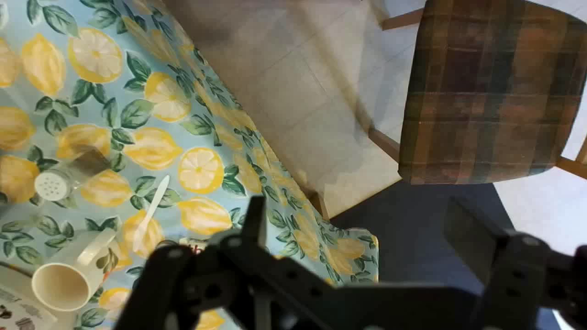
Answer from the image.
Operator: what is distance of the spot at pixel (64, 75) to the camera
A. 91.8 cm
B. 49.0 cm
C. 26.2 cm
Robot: B.
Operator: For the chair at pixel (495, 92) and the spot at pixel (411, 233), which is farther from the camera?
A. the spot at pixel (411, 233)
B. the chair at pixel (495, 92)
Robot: A.
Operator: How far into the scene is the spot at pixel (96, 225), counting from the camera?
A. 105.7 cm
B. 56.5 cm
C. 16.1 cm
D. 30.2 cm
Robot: B.
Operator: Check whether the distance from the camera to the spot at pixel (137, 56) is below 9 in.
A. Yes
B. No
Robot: B.
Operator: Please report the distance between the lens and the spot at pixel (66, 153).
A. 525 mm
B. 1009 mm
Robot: A.
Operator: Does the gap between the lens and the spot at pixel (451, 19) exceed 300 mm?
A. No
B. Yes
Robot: B.
